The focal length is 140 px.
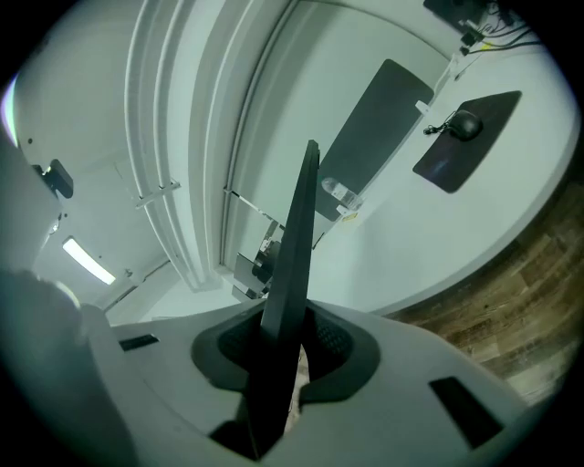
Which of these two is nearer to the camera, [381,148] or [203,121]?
[381,148]

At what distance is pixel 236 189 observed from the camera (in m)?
1.393

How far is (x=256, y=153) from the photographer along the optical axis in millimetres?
1048

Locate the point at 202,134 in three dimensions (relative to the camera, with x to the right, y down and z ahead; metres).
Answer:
(-0.720, -0.781, 0.845)

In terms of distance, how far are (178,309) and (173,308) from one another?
0.121 meters

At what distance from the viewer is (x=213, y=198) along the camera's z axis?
51.75 inches

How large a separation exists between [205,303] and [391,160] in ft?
12.174

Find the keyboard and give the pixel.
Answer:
(294, 247)

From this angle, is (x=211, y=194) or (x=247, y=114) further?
(x=211, y=194)

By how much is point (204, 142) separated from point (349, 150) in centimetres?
112.6

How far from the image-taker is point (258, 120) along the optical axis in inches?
34.25

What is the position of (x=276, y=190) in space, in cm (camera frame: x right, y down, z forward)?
(-14.3, -37.0, 117.7)

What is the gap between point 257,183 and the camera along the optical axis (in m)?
1.227

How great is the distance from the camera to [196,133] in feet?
2.654

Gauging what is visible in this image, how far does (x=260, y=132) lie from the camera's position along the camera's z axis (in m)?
0.928

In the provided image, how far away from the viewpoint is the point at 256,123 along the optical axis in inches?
34.95

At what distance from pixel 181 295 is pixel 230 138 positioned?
3476mm

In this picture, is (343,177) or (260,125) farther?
(260,125)
